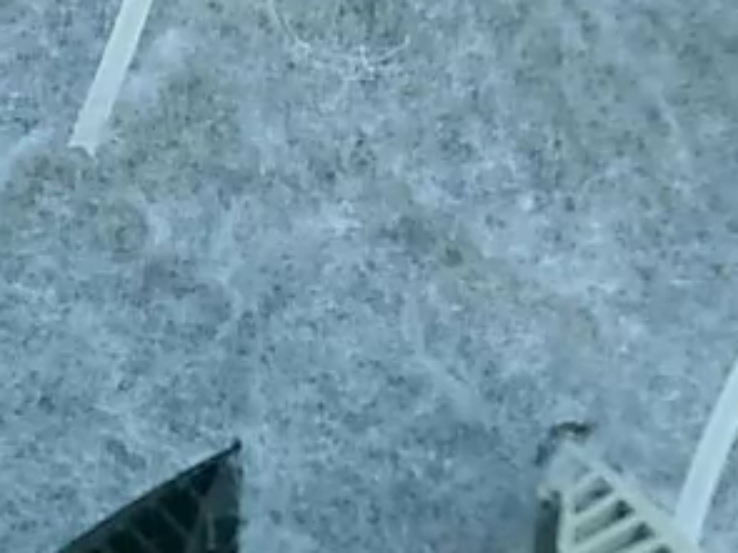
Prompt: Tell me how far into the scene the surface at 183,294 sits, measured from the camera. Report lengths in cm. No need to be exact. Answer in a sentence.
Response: The z-distance from the camera to the surface at 183,294 is 13 cm.

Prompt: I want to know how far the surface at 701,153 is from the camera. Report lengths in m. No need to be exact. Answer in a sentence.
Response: In camera coordinates, the surface at 701,153 has a depth of 0.14 m.

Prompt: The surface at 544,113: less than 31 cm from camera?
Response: Yes

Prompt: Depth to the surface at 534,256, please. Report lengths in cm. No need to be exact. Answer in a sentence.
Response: The depth of the surface at 534,256 is 13 cm.

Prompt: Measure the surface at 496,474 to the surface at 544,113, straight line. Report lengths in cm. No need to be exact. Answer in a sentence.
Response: The distance from the surface at 496,474 to the surface at 544,113 is 4 cm.

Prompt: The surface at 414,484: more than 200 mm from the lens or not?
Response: No

